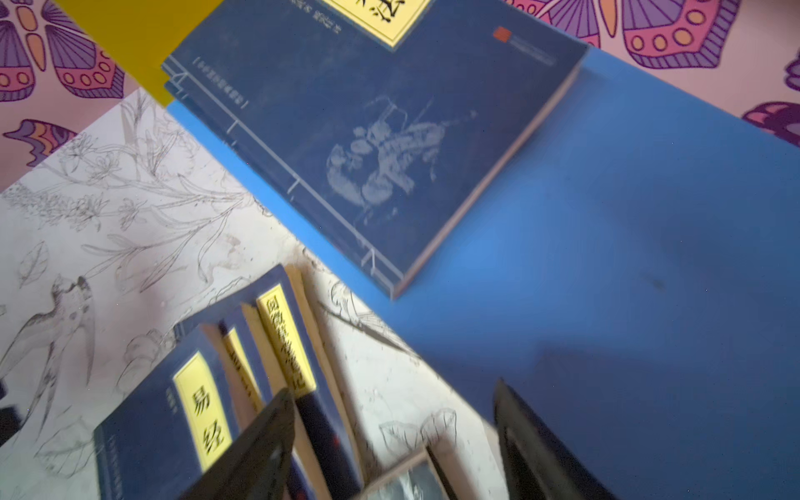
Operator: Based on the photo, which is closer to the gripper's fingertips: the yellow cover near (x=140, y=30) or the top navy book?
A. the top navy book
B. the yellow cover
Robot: A. the top navy book
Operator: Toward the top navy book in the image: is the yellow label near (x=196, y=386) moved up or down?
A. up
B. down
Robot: A. up
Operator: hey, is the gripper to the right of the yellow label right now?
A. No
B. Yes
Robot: B. Yes
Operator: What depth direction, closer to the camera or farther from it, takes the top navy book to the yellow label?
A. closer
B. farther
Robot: B. farther
